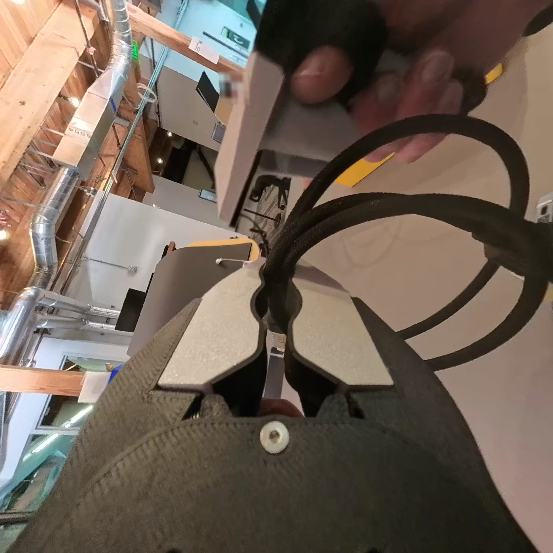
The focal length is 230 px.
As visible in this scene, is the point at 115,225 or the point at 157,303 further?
the point at 115,225

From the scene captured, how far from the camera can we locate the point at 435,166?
0.321 metres

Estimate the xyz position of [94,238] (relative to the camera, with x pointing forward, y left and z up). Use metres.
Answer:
(4.227, 3.309, 0.695)

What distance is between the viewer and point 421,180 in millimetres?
338

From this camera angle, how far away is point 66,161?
2811 millimetres

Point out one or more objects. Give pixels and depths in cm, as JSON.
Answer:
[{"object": "worktop", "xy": [419, 254], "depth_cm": 31.1}]

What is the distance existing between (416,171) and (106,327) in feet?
15.389

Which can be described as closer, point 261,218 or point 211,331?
point 211,331

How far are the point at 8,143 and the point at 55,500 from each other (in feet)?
13.065

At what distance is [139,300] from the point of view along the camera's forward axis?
1788 millimetres

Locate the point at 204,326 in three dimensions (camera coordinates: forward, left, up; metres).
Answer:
(0.081, 0.025, -0.017)

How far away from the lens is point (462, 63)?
120 millimetres

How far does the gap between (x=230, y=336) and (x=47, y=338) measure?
4529mm

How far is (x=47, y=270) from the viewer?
294.5cm

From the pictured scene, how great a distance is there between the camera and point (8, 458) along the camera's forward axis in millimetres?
2803

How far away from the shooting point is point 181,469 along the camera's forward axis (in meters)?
0.045

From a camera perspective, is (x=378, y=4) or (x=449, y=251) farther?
(x=449, y=251)

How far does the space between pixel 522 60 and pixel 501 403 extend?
0.353m
